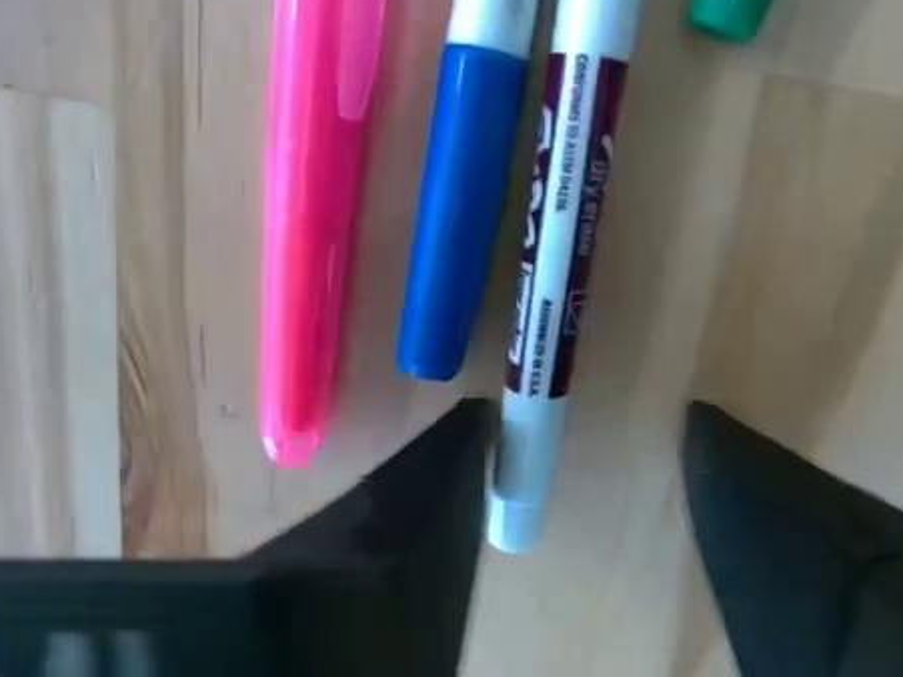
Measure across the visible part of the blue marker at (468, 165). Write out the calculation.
Actual size ≈ 1.1 cm
Edges: (426, 158), (509, 172)
Size in pixels = √((509 − 426)² + (172 − 158)²) = 84 px
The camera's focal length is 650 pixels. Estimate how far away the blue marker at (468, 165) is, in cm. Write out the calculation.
Depth = focal length × actual size ÷ size in pixels = 650 × 1.1 ÷ 84 = 8.5 cm
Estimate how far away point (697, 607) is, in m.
0.111
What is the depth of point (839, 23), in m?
0.085
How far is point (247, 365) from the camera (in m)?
0.097
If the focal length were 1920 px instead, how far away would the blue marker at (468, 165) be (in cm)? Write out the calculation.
Depth = focal length × actual size ÷ size in pixels = 1920 × 1.1 ÷ 84 = 25.1 cm
